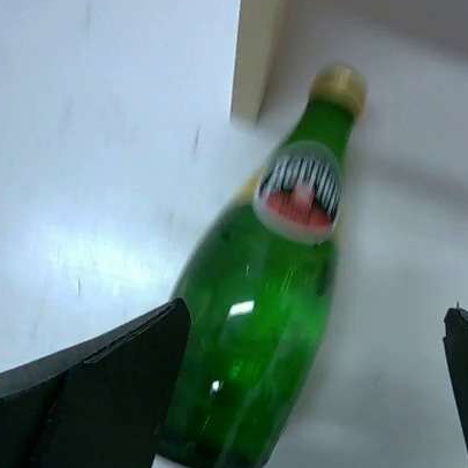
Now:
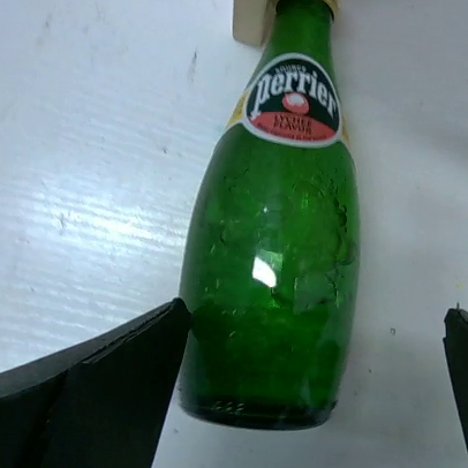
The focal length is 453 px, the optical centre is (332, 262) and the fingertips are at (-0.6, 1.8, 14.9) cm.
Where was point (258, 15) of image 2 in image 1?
[256, 98]
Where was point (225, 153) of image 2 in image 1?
[226, 221]
